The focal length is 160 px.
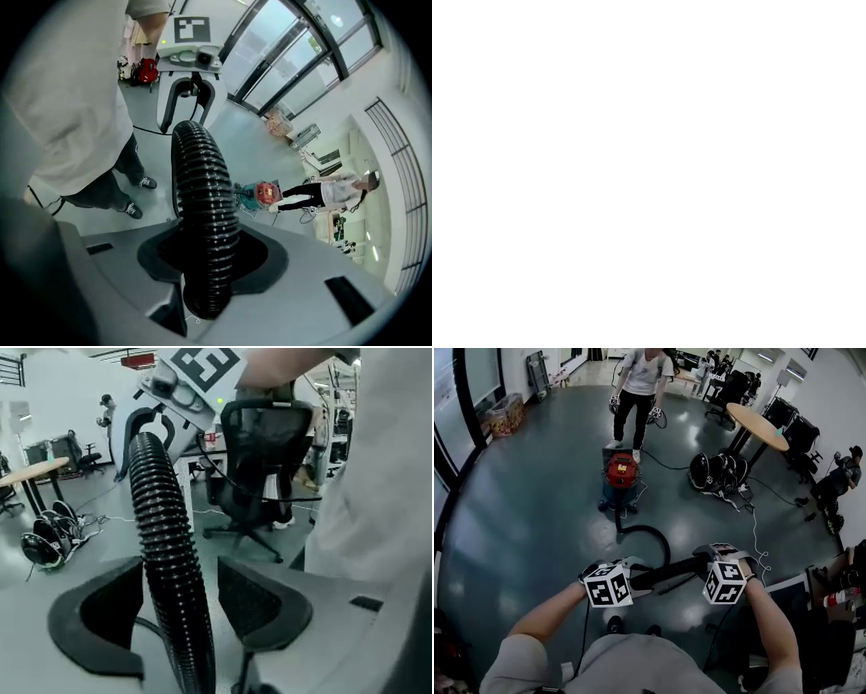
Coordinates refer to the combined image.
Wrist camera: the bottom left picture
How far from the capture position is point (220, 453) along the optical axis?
1.156m

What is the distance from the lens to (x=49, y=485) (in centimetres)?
259.9

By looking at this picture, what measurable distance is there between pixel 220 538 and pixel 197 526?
0.907ft

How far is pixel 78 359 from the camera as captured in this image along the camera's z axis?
5.605 ft

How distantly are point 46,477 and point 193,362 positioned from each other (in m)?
5.076

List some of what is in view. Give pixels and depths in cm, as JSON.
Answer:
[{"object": "vacuum hose", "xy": [167, 531], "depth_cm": 10.1}]

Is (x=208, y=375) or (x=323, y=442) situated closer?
(x=208, y=375)

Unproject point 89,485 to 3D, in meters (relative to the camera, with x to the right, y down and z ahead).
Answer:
(-2.505, -0.601, 2.540)

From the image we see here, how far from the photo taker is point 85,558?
1.198m

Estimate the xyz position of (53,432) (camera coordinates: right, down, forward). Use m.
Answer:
(-4.276, -2.135, 2.453)

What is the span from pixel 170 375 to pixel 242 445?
2.381ft

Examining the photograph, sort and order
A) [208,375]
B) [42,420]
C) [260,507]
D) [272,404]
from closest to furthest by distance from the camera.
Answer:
[208,375] < [272,404] < [260,507] < [42,420]

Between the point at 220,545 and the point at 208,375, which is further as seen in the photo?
the point at 220,545

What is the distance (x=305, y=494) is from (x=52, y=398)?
606.6cm

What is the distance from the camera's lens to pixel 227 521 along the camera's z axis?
1747 mm

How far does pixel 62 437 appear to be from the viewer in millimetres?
2293

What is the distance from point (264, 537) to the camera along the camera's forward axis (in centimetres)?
155.6

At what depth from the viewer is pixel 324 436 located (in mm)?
1233
